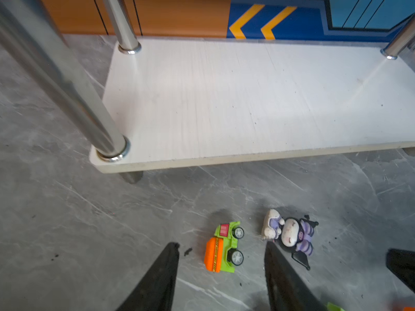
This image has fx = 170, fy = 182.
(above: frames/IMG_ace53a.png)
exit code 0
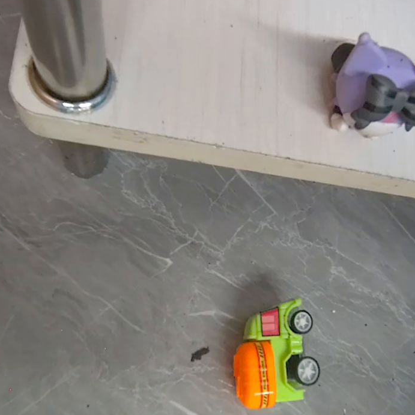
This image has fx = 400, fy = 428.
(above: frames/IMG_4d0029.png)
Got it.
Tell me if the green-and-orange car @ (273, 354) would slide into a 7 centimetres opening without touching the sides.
Yes
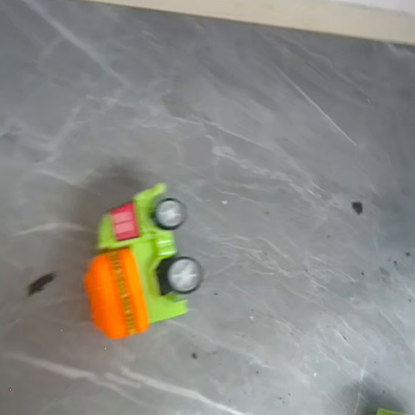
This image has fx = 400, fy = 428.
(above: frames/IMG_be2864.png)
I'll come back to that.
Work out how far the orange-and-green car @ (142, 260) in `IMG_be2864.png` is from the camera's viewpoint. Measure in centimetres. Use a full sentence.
In camera coordinates, the orange-and-green car @ (142, 260) in `IMG_be2864.png` has a depth of 14.6 centimetres.
